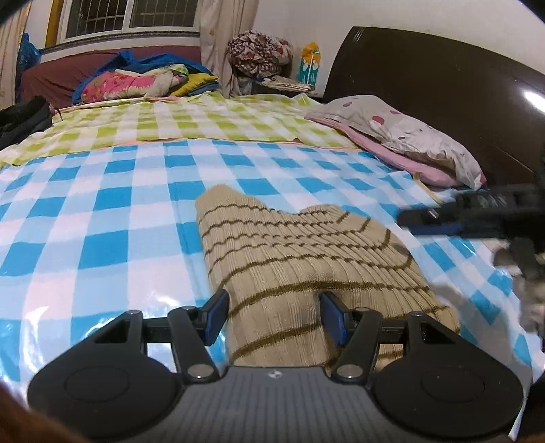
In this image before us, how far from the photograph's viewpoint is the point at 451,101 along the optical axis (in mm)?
784

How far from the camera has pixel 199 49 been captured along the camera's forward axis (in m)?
1.584

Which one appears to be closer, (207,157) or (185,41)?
(207,157)

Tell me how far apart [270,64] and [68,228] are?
1909 millimetres

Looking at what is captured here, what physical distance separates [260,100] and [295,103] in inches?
8.75

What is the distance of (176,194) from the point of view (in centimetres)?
33.4

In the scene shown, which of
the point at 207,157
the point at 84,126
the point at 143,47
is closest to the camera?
the point at 207,157

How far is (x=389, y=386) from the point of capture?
50 millimetres

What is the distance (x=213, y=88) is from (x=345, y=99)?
1103 mm

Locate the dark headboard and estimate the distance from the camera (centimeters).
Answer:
(426,78), 85.4 centimeters

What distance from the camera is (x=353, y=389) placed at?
0.171 ft

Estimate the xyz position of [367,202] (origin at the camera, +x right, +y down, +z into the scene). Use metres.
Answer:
(0.160, -0.059, 0.419)

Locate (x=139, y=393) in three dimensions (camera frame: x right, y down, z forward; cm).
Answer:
(-3.2, 3.8, 4.6)

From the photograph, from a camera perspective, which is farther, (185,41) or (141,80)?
(185,41)

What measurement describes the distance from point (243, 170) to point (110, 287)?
315 millimetres

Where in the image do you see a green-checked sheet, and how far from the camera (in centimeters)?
[204,123], 65.0 centimeters

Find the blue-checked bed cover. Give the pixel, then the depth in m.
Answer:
[102, 239], 0.232 m

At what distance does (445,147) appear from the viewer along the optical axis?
58.3 cm

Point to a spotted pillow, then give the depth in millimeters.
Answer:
(402, 136), 689 millimeters

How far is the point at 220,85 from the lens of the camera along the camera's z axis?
174.4cm

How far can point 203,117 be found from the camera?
2.336ft

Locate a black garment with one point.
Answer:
(20, 116)
